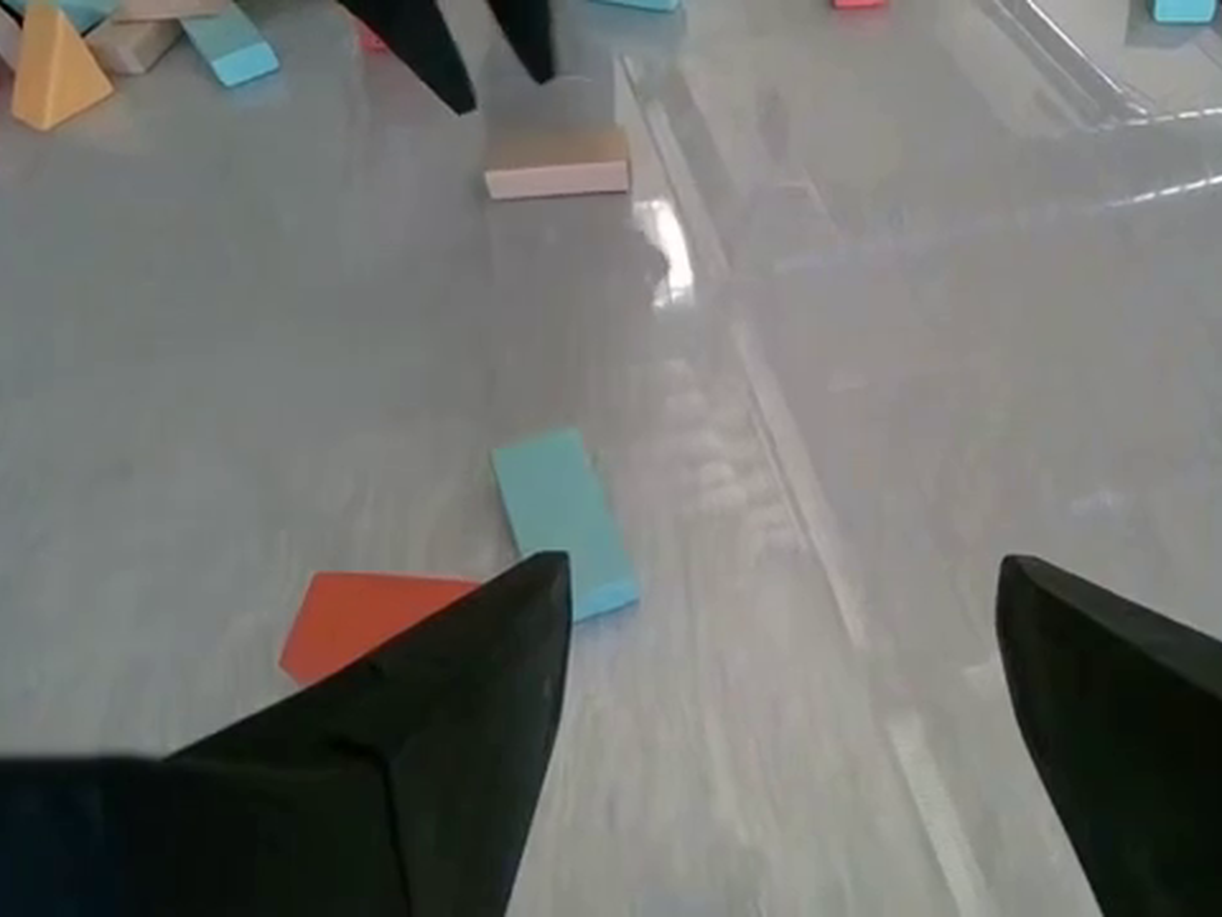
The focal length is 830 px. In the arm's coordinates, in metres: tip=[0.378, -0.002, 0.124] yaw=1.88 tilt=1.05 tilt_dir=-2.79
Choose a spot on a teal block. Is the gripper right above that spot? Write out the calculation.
Teal block: pixel (561, 520)
Where the gripper would land: (776, 849)
Error right in the picture ≈ -0.061 m
Error up in the picture ≈ 0.088 m
Picture right, in the arm's axes = (cos(yaw), sin(yaw)) = (cos(1.88), sin(1.88)) = (-0.304, 0.953)
Picture up, in the arm's axes = (-sin(yaw), cos(yaw)) = (-0.953, -0.304)
Move = error right × picture right + error up × picture up = -0.061 × (-0.304, 0.953) + 0.088 × (-0.953, -0.304) = (-0.065, -0.085) m
Goal = tip + move = (0.378, -0.002) + (-0.065, -0.085) = (0.313, -0.087) m
Distance to move = √((-0.065)² + (-0.085)²) = 0.107 m
Lined up (within 0.02 m)? 0.107 ≥ 0.02, so no
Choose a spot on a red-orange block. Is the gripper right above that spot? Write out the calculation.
Red-orange block: pixel (362, 607)
Where the gripper would land: (776, 849)
Error right in the picture ≈ -0.115 m
Error up in the picture ≈ 0.059 m
Picture right, in the arm's axes = (cos(yaw), sin(yaw)) = (cos(1.88), sin(1.88)) = (-0.304, 0.953)
Picture up, in the arm's axes = (-sin(yaw), cos(yaw)) = (-0.953, -0.304)
Move = error right × picture right + error up × picture up = -0.115 × (-0.304, 0.953) + 0.059 × (-0.953, -0.304) = (-0.021, -0.128) m
Goal = tip + move = (0.378, -0.002) + (-0.021, -0.128) = (0.357, -0.130) m
Distance to move = √((-0.021)² + (-0.128)²) = 0.130 m
Lined up (within 0.02 m)? 0.130 ≥ 0.02, so no
